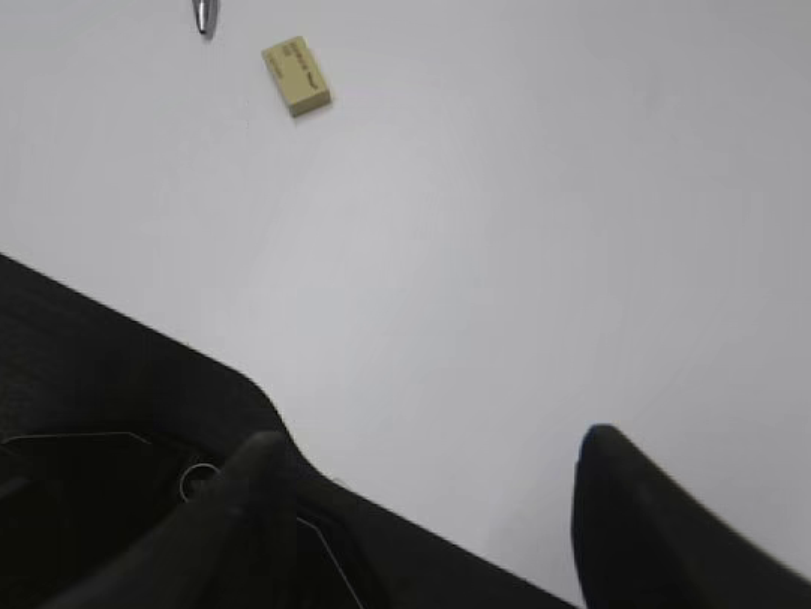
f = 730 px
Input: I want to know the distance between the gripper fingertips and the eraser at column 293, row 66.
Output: Estimated at 27.9 centimetres.
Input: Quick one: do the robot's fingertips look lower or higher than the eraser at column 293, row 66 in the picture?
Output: The robot's fingertips are lower in the picture.
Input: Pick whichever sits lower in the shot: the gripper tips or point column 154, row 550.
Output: Point column 154, row 550 is lower in the shot.
